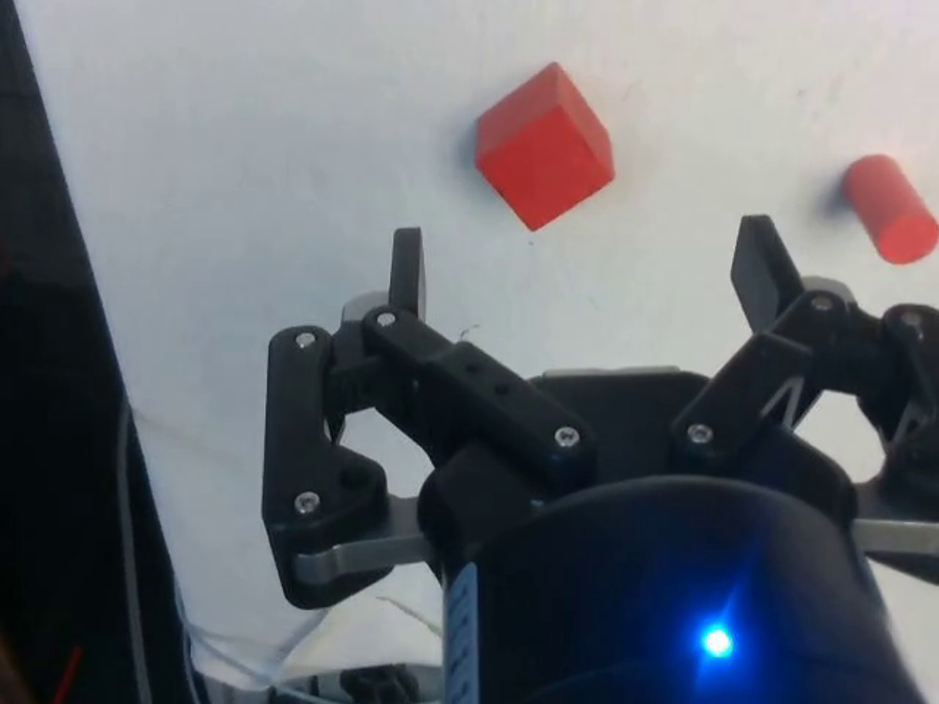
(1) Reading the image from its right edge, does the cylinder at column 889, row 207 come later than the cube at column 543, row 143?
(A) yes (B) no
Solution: B
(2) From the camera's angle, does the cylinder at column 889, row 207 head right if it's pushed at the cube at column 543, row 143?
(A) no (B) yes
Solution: A
